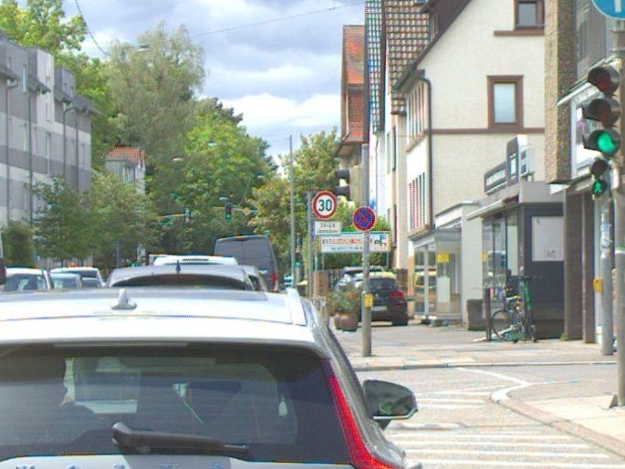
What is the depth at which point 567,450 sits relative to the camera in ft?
80.2

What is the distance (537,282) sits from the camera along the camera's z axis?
6705 centimetres

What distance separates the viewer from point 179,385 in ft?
31.9

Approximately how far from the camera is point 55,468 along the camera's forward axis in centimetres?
849

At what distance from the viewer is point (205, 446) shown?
9.79m

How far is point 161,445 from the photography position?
9724mm
